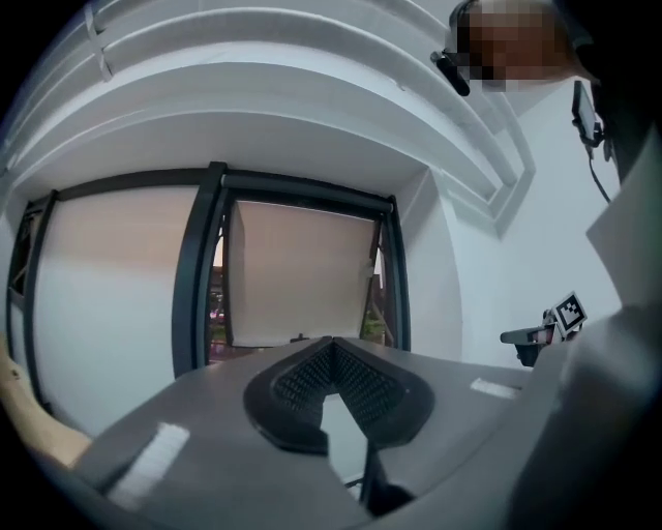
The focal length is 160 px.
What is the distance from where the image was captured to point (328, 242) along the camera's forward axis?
0.846 metres

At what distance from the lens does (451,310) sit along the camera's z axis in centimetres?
48.9

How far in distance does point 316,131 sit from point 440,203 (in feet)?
1.902

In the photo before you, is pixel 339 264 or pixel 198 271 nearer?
pixel 198 271

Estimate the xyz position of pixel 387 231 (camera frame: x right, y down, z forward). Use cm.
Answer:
(30.7, -17.5, 82.4)

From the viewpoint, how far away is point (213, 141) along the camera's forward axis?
0.445m

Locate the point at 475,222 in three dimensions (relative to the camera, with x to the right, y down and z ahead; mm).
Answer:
(1010, -289, 851)

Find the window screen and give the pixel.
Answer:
(300,273)

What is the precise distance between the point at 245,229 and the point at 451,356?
1.038 meters

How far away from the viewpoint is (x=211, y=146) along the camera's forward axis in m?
0.465

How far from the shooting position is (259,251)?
73.4 centimetres

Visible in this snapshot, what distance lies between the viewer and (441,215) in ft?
1.845

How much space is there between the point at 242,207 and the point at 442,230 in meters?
0.905

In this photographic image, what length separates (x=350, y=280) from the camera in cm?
91.9

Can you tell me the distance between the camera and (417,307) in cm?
65.0

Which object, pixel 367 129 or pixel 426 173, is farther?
pixel 426 173

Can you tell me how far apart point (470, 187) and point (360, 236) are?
3.230ft

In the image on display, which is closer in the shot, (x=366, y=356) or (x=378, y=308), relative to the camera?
(x=366, y=356)
